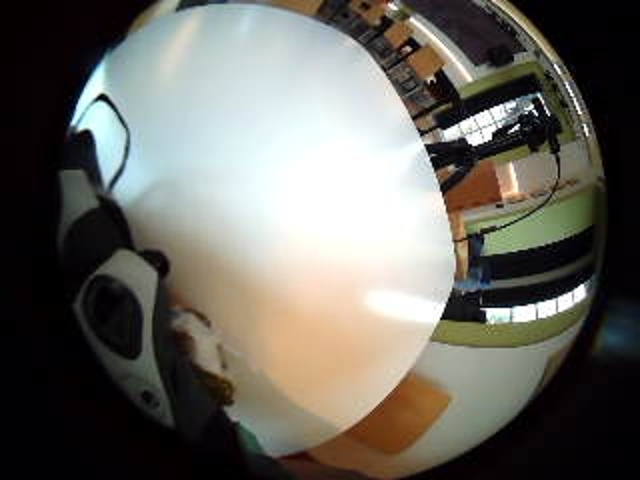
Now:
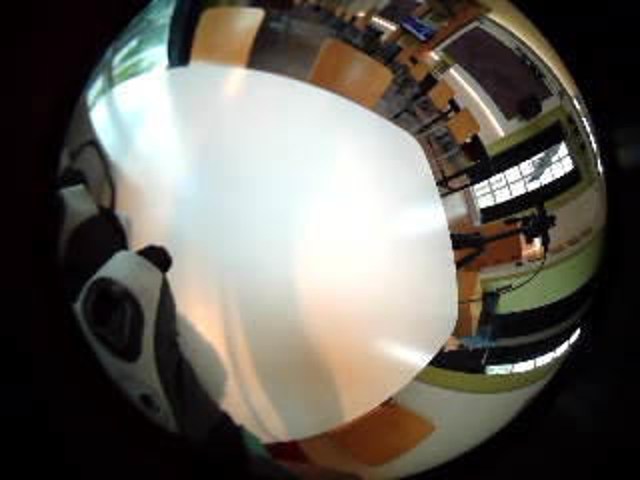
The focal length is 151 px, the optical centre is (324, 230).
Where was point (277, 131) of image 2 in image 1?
out of view
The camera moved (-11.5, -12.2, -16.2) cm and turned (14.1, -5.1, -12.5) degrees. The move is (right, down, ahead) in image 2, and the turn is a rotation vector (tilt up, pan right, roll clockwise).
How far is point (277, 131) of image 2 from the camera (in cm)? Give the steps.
Match in image 1: out of view, so can't triangulate
Depth ≈ 21.3 cm
